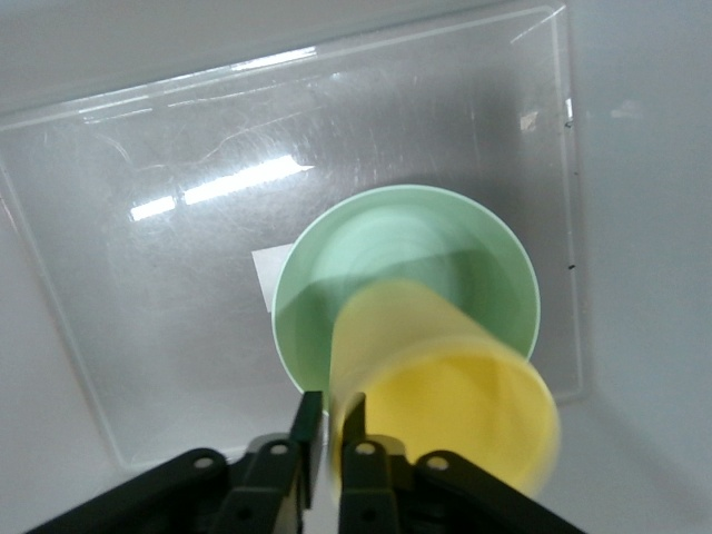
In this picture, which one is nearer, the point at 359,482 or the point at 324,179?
the point at 359,482

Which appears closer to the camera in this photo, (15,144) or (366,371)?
(366,371)

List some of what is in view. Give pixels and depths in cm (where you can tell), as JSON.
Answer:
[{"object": "cup", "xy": [445, 389], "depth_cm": 20.3}, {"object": "bowl", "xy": [412, 245], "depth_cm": 23.1}, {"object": "clear box", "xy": [167, 223]}]

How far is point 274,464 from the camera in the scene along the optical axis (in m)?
0.111

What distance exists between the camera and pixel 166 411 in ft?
0.850

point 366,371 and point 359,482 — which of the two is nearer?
point 359,482

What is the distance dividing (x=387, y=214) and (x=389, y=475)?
0.477 ft

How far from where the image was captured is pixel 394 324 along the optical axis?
174 mm

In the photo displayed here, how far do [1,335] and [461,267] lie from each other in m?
0.235

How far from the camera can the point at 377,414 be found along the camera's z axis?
20.2cm

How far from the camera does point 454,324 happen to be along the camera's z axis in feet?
0.588

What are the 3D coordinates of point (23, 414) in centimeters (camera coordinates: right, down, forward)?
(-17.1, 7.3, 21.8)

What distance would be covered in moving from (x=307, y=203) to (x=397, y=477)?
0.150 metres

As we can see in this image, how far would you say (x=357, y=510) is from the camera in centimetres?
8.7

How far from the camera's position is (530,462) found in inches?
6.34

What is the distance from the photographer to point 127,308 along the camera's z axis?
24.1 centimetres

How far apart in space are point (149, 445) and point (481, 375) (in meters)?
0.207

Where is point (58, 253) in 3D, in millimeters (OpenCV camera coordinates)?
(-164, -10, 233)
